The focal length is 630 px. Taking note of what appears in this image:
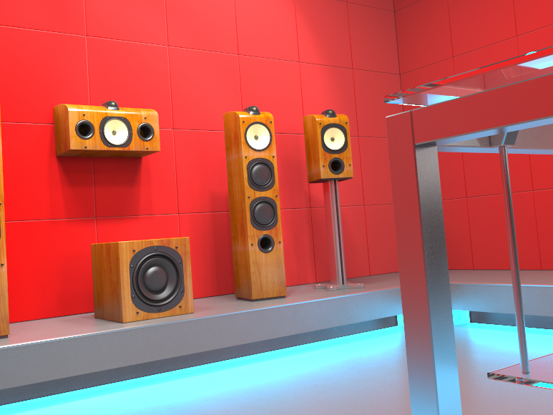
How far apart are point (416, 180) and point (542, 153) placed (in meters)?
0.19

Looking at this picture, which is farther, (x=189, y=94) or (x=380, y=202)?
(x=380, y=202)

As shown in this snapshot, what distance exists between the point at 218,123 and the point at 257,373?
1.69 meters

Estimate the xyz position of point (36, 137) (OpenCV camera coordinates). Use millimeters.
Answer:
(-1240, -363, 3217)

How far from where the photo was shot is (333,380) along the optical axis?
2556 millimetres

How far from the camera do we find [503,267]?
4275 mm

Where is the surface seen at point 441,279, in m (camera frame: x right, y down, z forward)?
(0.11, 0.05, 0.45)

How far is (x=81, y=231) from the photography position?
3325 millimetres

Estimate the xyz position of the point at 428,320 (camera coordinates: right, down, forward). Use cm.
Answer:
(10, 8, 44)

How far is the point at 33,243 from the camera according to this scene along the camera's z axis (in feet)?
10.4

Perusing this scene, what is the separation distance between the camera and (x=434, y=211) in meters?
0.45

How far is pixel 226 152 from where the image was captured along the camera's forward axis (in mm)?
3557

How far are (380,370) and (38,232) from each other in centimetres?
181

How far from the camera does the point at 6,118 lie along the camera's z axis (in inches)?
123

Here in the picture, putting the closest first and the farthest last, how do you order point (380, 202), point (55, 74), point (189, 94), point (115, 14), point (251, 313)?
point (251, 313)
point (55, 74)
point (115, 14)
point (189, 94)
point (380, 202)

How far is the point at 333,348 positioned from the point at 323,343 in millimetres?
169

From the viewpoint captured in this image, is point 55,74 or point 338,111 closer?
point 55,74

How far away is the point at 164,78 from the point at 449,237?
2.32m

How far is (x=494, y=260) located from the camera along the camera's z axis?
4321 millimetres

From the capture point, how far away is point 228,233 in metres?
3.87

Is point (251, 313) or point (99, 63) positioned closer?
point (251, 313)

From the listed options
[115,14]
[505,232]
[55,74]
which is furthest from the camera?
[505,232]

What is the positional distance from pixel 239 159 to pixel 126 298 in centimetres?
100
